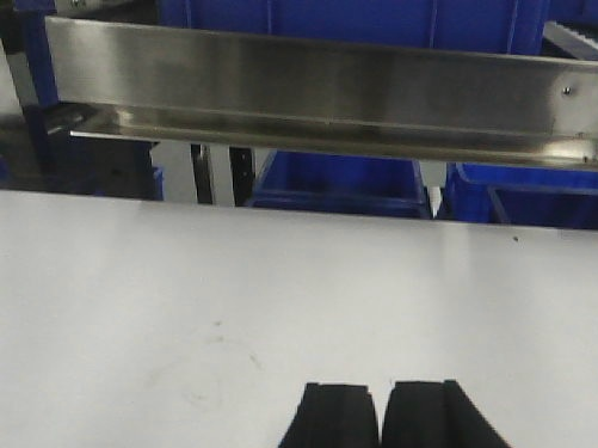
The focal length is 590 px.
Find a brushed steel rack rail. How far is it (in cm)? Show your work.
Location: (393, 90)
Edges: (400, 157), (409, 50)
Span in the image = √((409 - 400)² + (157 - 50)²) = 107 px
Actual span ≈ 9.5 cm
Distance from the camera = focal length × actual span / span in the image = 590 × 9.5 / 107 = 52.4 cm
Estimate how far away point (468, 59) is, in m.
0.494
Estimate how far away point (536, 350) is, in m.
0.464
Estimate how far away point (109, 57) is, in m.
0.496
